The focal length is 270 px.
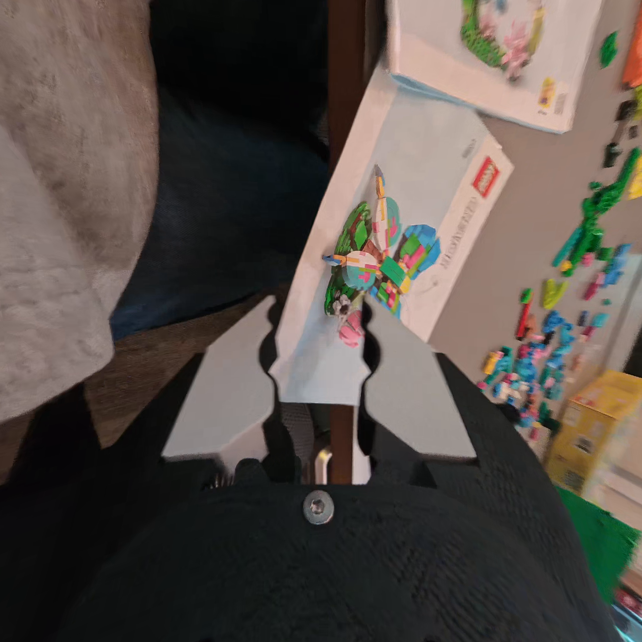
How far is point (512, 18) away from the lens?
159mm

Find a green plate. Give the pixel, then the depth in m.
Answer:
(597, 542), 0.322 m

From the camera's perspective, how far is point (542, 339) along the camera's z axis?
328 millimetres

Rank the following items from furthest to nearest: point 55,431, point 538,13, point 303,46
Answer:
1. point 303,46
2. point 55,431
3. point 538,13

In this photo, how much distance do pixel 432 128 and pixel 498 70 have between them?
0.207 ft

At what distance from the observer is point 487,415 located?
0.072 m

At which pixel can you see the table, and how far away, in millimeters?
(482,281), 225 millimeters

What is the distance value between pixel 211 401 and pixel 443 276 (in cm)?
18.0

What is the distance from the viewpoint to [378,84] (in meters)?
0.130

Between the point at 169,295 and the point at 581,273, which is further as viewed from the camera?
the point at 581,273

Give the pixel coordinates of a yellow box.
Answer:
[597, 434]

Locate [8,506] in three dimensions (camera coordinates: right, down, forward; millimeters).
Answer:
(-140, 84, 121)

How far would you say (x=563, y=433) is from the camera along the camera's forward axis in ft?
1.536

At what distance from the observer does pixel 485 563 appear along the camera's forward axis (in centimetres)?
4.3

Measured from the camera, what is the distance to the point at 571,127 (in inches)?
8.85

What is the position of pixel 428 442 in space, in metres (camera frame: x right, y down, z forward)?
(0.026, 0.029, 0.065)

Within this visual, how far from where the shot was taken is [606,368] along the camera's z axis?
0.528 meters

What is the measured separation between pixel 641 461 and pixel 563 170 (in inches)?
186.34

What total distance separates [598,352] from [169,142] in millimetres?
683

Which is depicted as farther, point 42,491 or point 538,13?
point 538,13
